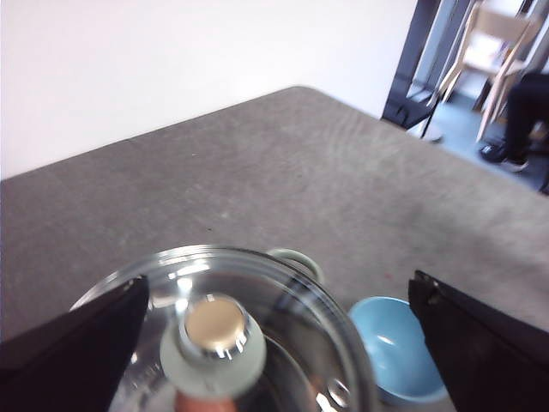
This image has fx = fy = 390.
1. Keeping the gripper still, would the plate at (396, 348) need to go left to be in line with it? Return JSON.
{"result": true}
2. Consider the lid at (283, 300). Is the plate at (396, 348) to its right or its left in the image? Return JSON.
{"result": "right"}
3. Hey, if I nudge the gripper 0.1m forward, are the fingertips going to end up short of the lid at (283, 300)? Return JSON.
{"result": true}
